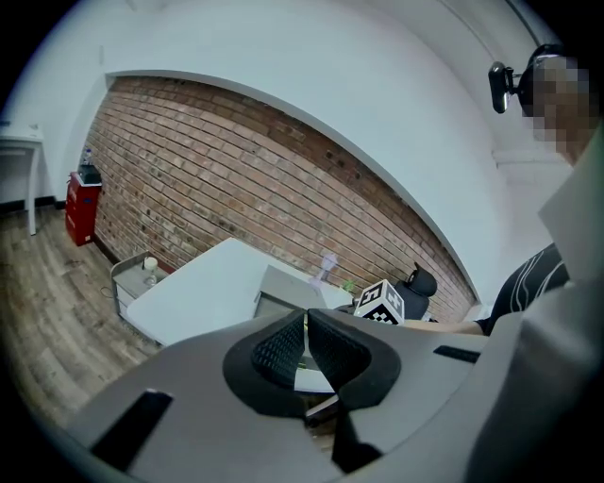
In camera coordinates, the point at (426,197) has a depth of 65 cm.
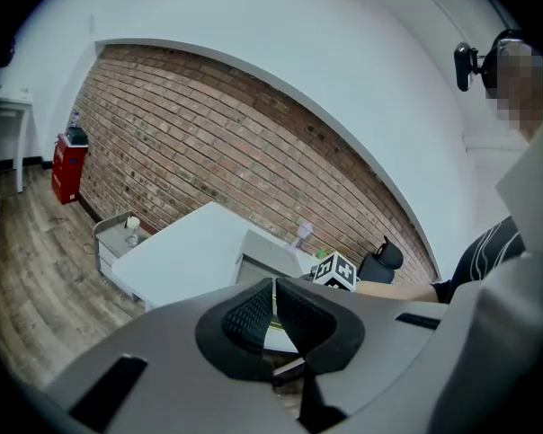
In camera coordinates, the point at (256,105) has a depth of 58 cm.
